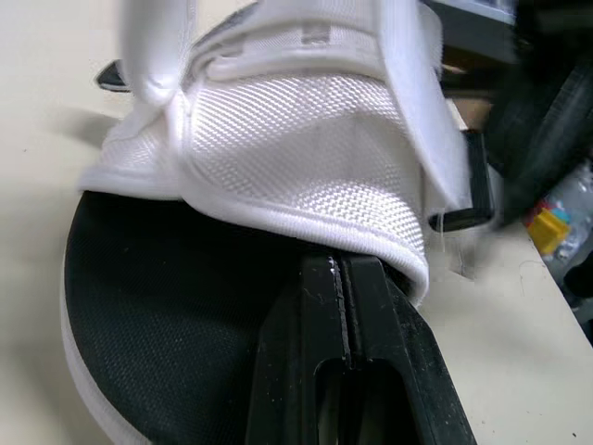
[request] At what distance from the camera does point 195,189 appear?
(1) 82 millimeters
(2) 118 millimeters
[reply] (1) 82 millimeters
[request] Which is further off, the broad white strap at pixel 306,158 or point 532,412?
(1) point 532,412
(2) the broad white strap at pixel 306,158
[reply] (1) point 532,412
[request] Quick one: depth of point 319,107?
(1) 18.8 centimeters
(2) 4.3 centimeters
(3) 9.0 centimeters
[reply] (3) 9.0 centimeters
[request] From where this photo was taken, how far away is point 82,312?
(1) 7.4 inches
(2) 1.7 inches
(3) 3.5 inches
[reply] (3) 3.5 inches
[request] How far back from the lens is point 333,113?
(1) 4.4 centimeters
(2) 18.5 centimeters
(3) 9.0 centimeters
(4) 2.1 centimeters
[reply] (3) 9.0 centimeters
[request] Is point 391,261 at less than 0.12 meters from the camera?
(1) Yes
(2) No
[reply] (1) Yes
